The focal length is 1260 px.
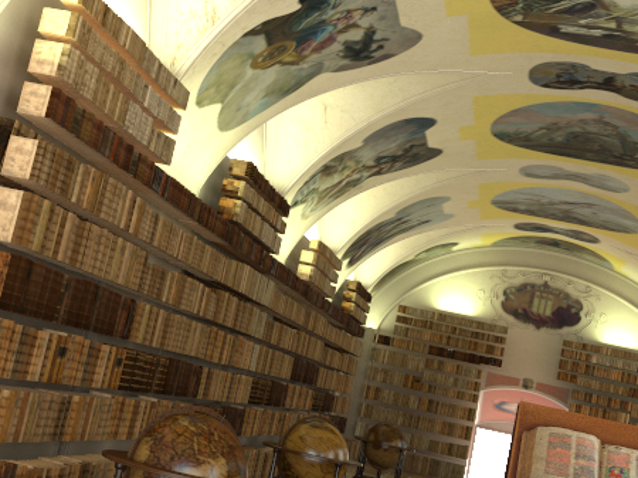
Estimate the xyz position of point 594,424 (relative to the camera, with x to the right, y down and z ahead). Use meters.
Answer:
(1.90, 1.27, 8.83)

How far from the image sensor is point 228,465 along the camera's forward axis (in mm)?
9117

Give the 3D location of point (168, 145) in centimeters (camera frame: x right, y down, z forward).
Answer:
(-174, -108, 1442)

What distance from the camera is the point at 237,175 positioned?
18827 millimetres

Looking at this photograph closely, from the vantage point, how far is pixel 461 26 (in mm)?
17802

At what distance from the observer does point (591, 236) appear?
35.0 meters

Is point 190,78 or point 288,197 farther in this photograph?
point 288,197

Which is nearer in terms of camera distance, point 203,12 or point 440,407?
point 203,12

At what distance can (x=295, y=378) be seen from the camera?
2656 centimetres

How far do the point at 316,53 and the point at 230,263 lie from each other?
3.48 metres

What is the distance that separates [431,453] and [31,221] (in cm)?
2951

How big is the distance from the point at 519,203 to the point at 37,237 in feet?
73.7

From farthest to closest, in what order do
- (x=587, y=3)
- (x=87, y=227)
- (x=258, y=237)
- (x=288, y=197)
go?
(x=288, y=197), (x=258, y=237), (x=587, y=3), (x=87, y=227)

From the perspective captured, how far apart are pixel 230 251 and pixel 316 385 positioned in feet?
36.0

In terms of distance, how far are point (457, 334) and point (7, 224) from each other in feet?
94.8

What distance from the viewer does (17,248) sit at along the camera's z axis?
37.3 ft

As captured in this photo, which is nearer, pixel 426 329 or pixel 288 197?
pixel 288 197

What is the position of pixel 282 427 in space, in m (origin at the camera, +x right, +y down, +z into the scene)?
(-0.76, 3.88, 26.35)

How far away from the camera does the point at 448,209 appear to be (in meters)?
32.4

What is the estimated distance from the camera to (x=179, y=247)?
51.7 ft

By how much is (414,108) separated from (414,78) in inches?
48.5

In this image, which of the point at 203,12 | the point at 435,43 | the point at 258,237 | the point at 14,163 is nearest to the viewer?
the point at 14,163

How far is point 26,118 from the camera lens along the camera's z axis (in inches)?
440
